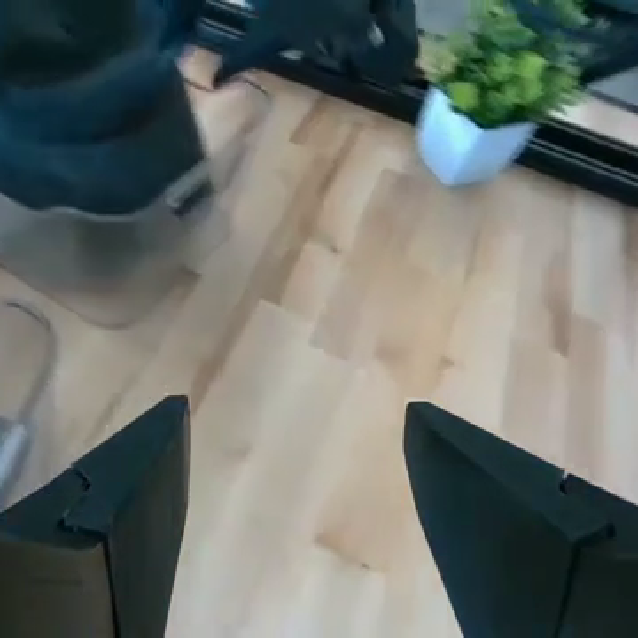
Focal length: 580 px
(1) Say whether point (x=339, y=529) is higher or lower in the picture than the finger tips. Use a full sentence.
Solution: Point (x=339, y=529) is lower in the picture.
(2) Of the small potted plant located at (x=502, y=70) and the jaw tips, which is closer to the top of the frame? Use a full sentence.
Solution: The small potted plant located at (x=502, y=70) is closer to the top edge than the jaw tips.
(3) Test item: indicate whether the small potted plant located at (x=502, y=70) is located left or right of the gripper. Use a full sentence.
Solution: From the hand's current position, the small potted plant located at (x=502, y=70) is to the right.
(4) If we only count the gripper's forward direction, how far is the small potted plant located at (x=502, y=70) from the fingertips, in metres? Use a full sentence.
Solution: The along-axis distance from the fingertips to the small potted plant located at (x=502, y=70) works out to 0.372 m.
